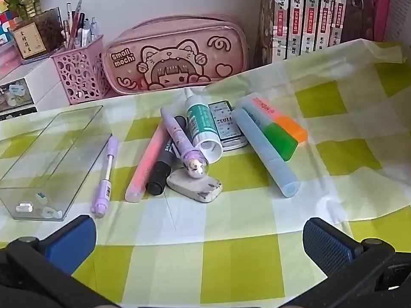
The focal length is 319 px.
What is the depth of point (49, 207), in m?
0.290
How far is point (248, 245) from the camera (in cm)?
22.7
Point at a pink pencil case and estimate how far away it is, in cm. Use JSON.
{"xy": [176, 54], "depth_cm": 46.3}
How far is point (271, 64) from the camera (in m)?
0.379
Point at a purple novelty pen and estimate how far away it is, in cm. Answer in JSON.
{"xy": [182, 142], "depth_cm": 31.2}
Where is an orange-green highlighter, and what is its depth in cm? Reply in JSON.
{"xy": [276, 122], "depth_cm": 33.5}
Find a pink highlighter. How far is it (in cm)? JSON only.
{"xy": [148, 163], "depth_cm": 32.3}
